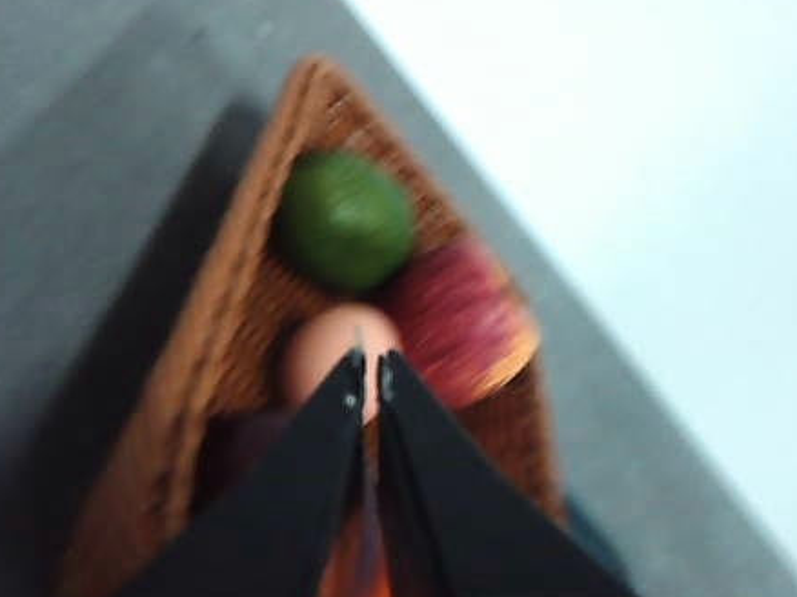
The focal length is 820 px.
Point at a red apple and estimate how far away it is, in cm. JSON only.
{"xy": [461, 317], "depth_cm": 36.3}
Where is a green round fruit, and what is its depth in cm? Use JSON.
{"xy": [346, 215], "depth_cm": 34.8}
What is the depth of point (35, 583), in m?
0.21
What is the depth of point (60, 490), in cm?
22.8
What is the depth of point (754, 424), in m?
0.92
